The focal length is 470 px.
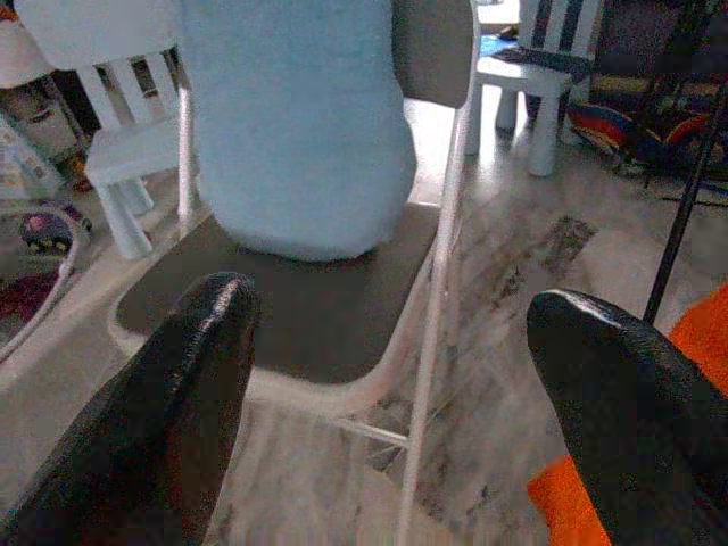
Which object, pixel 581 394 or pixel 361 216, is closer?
pixel 581 394

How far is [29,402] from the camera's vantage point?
0.94 metres

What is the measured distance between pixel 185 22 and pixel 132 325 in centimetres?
36.8

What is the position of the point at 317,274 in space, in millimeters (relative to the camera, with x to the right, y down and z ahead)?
(-60, 3, 574)

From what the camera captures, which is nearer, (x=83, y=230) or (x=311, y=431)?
(x=311, y=431)

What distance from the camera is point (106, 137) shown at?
4.072 ft

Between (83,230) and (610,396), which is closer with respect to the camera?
(610,396)

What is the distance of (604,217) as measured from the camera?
1176 mm

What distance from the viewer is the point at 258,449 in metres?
0.83

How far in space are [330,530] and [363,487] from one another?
0.08m

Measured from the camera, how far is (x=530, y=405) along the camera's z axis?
0.84 meters

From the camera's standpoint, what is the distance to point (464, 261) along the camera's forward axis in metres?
1.12

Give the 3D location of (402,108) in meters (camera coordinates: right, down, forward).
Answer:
(0.042, -0.187, 0.522)

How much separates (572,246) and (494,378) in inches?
17.24

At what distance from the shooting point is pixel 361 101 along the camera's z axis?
0.51 metres

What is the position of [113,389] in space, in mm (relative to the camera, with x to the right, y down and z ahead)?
(-35, 16, 63)

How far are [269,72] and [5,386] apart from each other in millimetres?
932

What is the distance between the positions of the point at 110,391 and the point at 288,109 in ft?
1.67

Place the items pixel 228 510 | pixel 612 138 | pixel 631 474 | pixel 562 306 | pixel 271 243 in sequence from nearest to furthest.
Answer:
pixel 631 474 → pixel 562 306 → pixel 271 243 → pixel 228 510 → pixel 612 138

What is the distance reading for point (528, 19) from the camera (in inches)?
52.53

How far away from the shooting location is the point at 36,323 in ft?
3.62

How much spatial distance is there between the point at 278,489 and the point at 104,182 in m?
0.84

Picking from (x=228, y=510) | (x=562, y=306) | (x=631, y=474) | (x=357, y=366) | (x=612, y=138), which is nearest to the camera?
(x=631, y=474)
